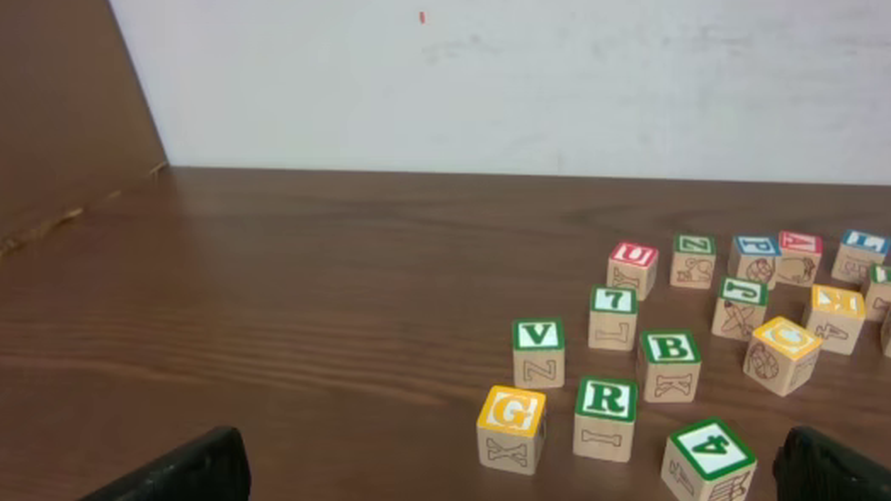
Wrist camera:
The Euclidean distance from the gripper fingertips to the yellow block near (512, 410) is 7.6 in.
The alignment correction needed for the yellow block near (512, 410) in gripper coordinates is 0.1 in right and 4.7 in down.
